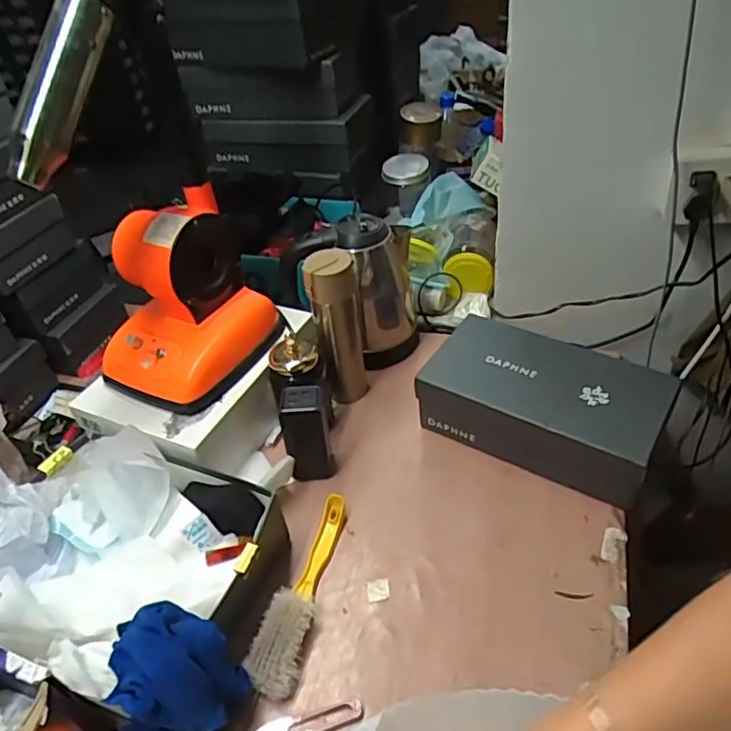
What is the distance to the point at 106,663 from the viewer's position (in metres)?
0.561

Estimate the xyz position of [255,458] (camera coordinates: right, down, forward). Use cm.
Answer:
(-15.4, 12.9, 82.1)

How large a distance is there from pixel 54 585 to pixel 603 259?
0.791 m

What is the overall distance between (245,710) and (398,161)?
91.3cm

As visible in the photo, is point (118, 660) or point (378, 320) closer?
point (118, 660)

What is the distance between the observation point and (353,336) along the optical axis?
34.56 inches

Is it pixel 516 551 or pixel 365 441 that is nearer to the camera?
pixel 516 551

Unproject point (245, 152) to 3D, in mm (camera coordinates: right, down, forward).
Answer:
(-227, -403, 1116)

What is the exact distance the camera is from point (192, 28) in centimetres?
98.6

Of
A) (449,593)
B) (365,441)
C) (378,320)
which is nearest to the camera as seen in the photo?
(449,593)

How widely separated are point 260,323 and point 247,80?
48.1cm

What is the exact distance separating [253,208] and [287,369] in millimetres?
356

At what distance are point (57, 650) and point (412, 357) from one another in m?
0.605

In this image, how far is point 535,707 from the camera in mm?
415

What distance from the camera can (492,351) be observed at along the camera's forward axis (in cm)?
80.1

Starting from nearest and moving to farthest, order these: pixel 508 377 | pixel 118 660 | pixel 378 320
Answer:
pixel 118 660 < pixel 508 377 < pixel 378 320

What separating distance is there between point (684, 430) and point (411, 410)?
0.448 m

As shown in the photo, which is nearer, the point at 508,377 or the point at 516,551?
the point at 516,551

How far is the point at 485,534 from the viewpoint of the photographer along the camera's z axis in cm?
72.1

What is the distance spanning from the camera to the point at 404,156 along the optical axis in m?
1.110

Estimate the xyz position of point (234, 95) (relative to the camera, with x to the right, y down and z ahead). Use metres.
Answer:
(-0.234, -0.484, 1.053)

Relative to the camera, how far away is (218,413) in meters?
0.762

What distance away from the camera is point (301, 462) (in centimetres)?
79.5
